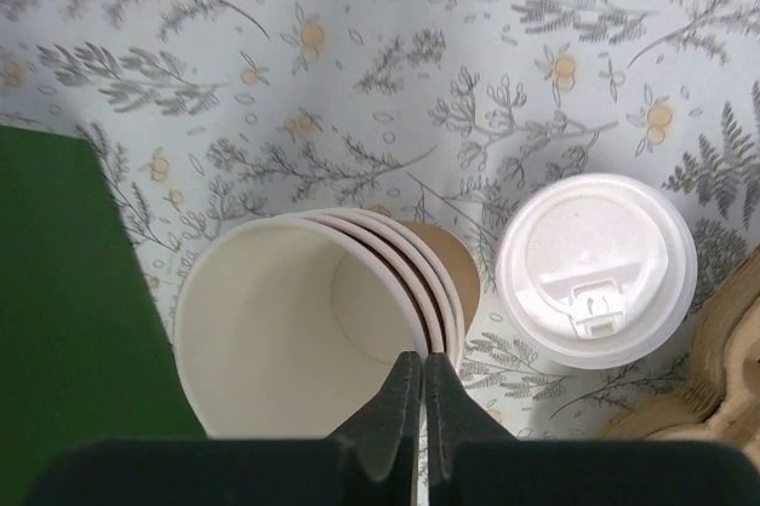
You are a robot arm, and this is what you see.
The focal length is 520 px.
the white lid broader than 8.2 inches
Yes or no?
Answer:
No.
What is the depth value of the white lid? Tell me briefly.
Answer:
Relative to the camera, the white lid sits at a depth of 10.1 inches.
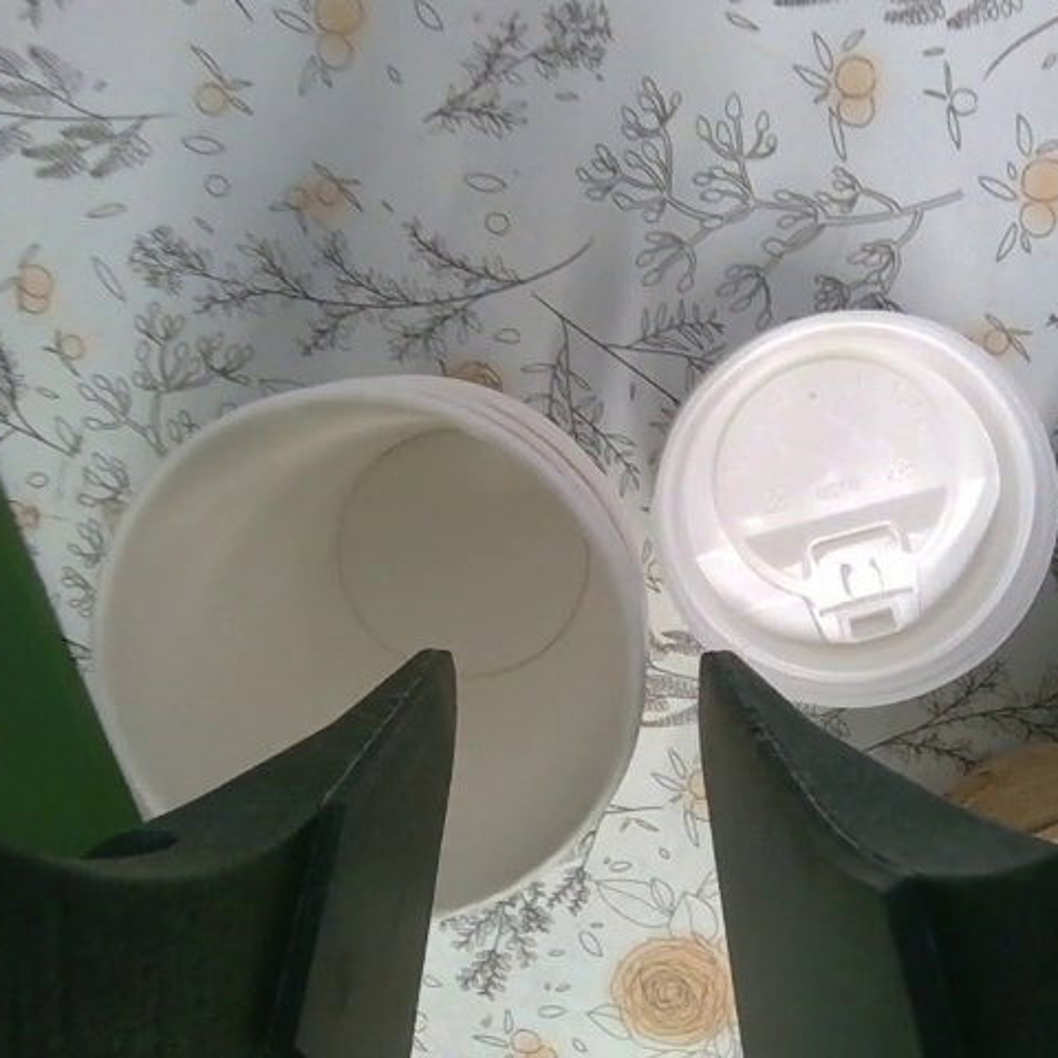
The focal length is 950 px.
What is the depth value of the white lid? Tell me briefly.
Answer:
Relative to the camera, the white lid sits at a depth of 9.0 inches.
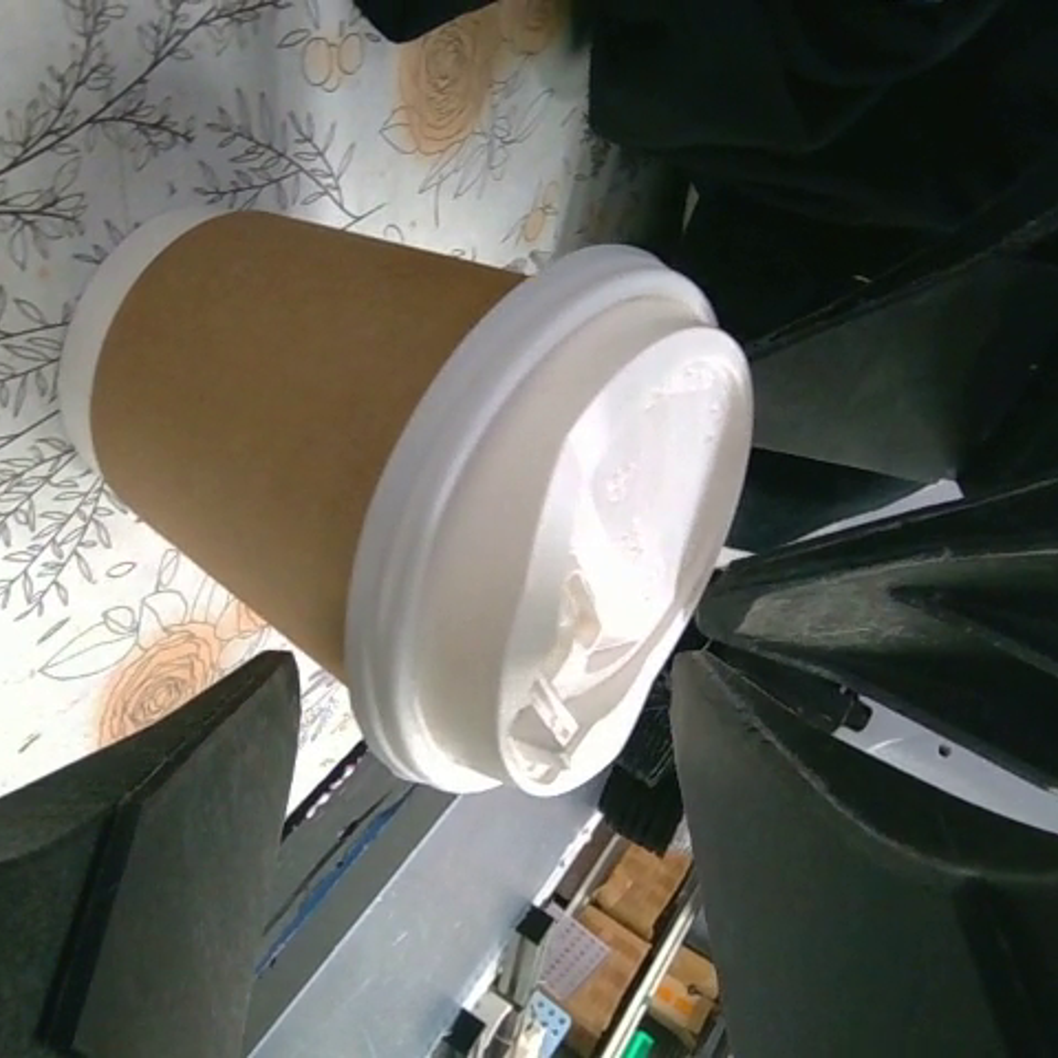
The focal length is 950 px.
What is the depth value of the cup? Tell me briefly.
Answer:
Relative to the camera, the cup sits at a depth of 4.8 inches.
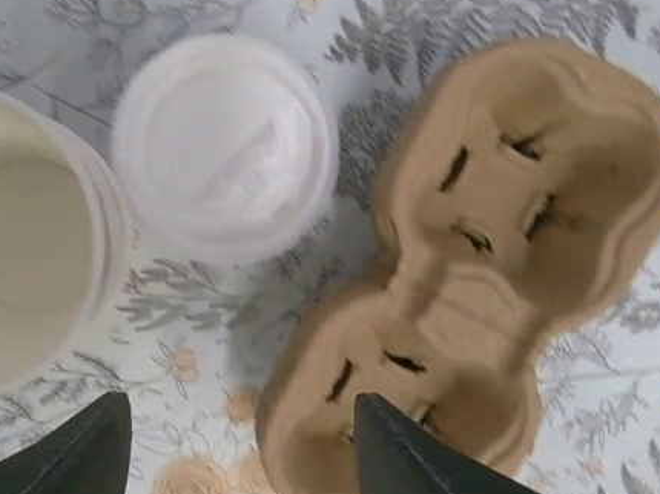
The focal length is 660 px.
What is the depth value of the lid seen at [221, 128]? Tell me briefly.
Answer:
Relative to the camera, the lid seen at [221, 128] sits at a depth of 10.8 inches.
